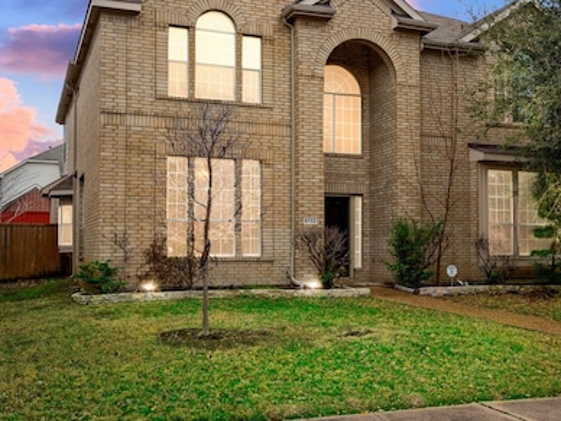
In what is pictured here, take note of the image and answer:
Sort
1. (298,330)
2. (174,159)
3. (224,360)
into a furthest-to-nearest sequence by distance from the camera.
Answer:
(174,159)
(298,330)
(224,360)

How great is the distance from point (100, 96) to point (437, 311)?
887 cm

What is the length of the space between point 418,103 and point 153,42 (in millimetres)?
6899

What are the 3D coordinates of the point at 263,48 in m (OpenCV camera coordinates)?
(-0.41, -4.04, 18.84)

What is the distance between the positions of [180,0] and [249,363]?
11114 millimetres

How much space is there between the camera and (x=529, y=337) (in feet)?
39.3

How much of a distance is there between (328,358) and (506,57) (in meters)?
8.70

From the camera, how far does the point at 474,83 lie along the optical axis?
67.3 ft

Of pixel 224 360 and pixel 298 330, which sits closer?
pixel 224 360

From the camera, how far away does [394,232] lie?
62.1 ft

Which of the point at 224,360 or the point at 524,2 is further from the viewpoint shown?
the point at 524,2

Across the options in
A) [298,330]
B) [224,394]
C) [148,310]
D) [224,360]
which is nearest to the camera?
[224,394]

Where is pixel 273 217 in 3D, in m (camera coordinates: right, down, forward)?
(-0.15, 0.17, 18.83)

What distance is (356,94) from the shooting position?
20.9 m

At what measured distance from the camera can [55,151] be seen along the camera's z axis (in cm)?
5713

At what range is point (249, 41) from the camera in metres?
18.8

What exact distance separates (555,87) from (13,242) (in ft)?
59.3

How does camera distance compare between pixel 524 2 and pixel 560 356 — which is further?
pixel 524 2

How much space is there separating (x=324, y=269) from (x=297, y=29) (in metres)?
6.01

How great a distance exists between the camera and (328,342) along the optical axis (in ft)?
36.9

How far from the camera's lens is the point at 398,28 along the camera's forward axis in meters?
19.4

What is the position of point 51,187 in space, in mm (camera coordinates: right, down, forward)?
(-8965, -938, 30762)

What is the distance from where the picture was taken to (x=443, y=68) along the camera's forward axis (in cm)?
2075
